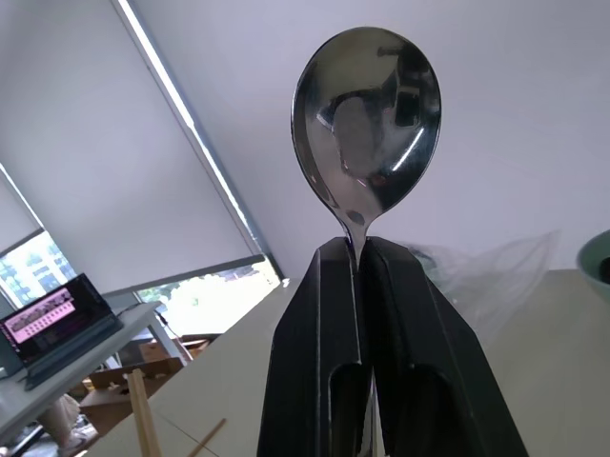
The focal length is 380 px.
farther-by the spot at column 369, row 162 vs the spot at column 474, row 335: 1.6 inches
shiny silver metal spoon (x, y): column 368, row 105
